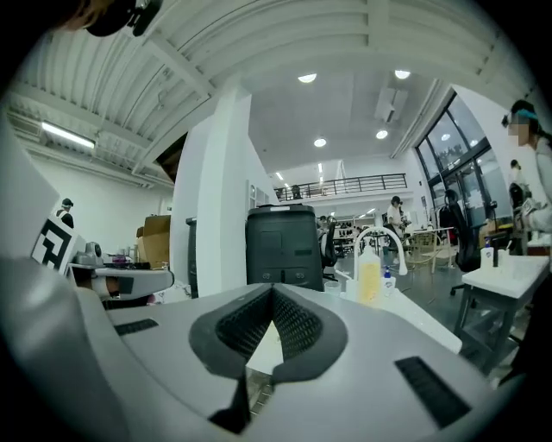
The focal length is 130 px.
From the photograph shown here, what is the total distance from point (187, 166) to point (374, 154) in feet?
22.912

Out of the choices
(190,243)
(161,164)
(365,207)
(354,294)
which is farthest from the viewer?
(365,207)

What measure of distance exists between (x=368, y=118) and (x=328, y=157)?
2.414 meters

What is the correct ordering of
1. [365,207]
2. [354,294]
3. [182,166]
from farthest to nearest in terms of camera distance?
[365,207] > [182,166] > [354,294]

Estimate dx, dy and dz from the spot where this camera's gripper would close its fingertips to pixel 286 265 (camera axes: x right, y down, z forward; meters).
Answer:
(0.083, 0.256, 0.743)

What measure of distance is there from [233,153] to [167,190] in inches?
158.89

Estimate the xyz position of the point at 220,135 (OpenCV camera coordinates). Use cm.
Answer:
(-38.7, -58.8, 78.3)

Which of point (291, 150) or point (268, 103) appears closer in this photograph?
point (268, 103)

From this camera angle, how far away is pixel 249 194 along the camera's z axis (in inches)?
93.78

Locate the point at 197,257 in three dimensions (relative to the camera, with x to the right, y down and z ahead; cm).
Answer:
(-47.5, 23.0, 70.5)

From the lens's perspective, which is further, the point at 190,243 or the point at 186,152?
the point at 186,152

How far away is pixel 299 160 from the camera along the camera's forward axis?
18.956 feet

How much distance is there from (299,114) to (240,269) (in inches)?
195.80

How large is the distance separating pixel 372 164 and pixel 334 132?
2.283 meters

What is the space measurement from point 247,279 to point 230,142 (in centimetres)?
97.1

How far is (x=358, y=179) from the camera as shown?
4.944 metres

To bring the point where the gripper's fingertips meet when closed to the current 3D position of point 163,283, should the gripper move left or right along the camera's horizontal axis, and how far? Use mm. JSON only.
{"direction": "left", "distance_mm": 139}

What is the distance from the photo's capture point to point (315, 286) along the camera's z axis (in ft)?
2.701

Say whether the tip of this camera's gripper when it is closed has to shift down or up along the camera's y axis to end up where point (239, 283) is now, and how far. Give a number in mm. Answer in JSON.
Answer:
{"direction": "down", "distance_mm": 351}

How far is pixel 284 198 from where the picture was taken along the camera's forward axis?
6.265m

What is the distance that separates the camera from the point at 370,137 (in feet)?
13.325

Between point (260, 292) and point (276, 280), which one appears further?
point (276, 280)

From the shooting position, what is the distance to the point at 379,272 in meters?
0.442

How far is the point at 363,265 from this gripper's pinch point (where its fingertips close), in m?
0.552

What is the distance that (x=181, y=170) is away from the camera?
1364 millimetres

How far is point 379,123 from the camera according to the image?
3324mm

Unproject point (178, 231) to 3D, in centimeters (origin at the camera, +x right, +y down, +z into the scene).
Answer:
(-109.7, 13.7, 128.1)
